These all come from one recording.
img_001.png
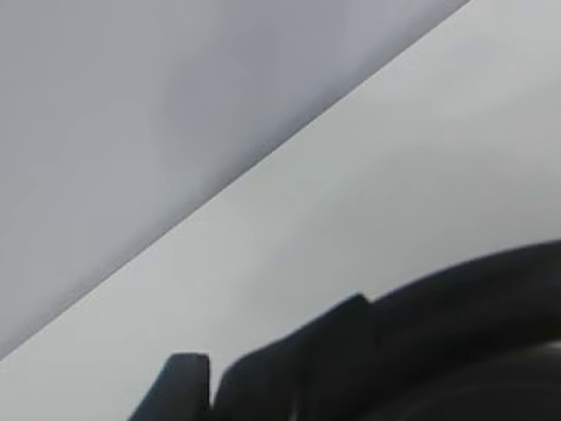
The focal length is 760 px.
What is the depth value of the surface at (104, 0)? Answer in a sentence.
The distance from the camera to the surface at (104, 0) is 310 mm.
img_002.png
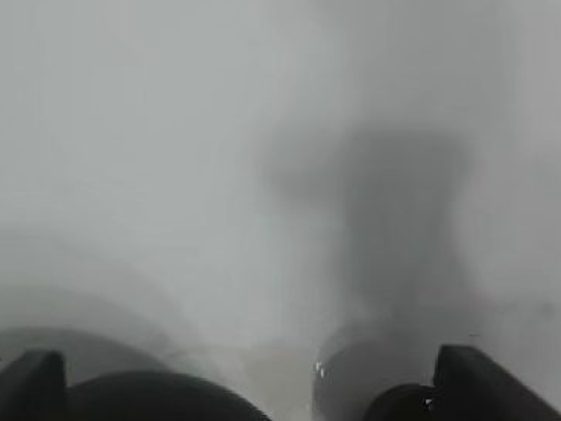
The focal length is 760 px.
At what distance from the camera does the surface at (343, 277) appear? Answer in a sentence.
The surface at (343, 277) lies at roughly 380 mm from the camera.
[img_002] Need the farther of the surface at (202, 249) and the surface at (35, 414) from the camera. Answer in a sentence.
Comparing the surface at (202, 249) with the surface at (35, 414), the object at greater depth is the surface at (202, 249).
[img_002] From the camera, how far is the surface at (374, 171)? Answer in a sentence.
The z-distance from the camera to the surface at (374, 171) is 393 mm.
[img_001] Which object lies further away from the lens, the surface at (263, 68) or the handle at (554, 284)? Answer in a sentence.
Checking the surface at (263, 68) against the handle at (554, 284), the farther from the camera turns out to be the surface at (263, 68).
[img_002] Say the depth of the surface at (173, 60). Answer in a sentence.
The surface at (173, 60) lies at roughly 361 mm from the camera.
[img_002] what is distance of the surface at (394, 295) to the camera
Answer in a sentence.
The surface at (394, 295) has a depth from the camera of 389 mm.
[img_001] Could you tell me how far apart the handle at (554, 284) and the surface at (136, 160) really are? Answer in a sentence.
The actual distance between the handle at (554, 284) and the surface at (136, 160) is close to 289 mm.
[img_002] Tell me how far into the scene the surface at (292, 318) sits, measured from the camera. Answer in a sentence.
The distance from the camera to the surface at (292, 318) is 369 mm.
